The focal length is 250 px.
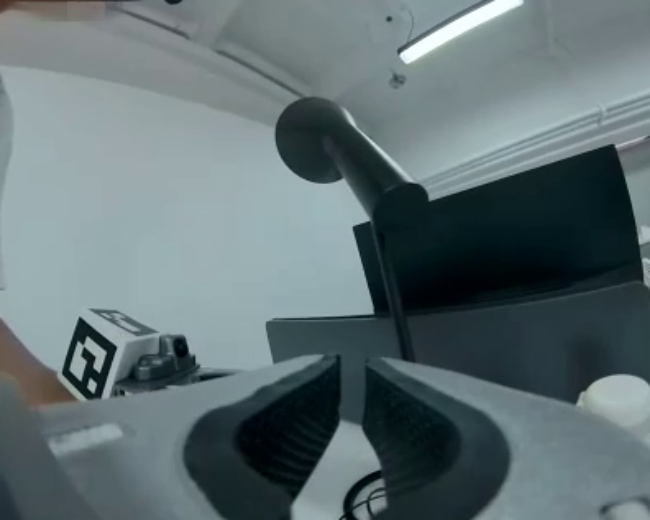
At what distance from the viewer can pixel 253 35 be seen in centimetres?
192.0

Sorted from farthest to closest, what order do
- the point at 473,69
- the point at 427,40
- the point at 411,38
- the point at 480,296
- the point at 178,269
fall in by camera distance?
the point at 473,69 → the point at 411,38 → the point at 427,40 → the point at 178,269 → the point at 480,296

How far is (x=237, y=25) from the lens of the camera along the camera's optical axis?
1.774 m

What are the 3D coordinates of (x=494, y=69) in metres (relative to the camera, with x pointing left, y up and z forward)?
(-2.130, 2.394, 2.190)

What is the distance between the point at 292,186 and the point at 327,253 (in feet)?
2.221

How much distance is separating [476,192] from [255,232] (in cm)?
156.5

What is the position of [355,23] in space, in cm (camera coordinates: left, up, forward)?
(-26.0, 236.0, 184.8)

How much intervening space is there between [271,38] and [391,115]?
2.040m

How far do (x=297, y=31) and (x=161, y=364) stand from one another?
297.1 centimetres

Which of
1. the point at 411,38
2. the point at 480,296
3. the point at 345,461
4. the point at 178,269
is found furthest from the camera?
the point at 411,38

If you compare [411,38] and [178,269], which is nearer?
[178,269]

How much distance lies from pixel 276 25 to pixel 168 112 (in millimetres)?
1483

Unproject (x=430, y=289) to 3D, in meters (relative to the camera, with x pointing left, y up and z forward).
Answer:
(-0.247, -0.072, 0.552)

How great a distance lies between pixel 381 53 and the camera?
2053 mm

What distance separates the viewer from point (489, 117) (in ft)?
7.785

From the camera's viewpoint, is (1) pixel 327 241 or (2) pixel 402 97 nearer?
(1) pixel 327 241

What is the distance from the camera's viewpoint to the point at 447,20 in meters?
1.336

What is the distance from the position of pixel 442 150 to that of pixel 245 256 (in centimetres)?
279.1

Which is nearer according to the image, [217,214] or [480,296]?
[480,296]

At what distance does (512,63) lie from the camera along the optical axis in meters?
2.013

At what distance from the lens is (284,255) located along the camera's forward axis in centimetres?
191.8

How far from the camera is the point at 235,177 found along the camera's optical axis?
1.740 m

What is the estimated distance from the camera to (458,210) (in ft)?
1.548
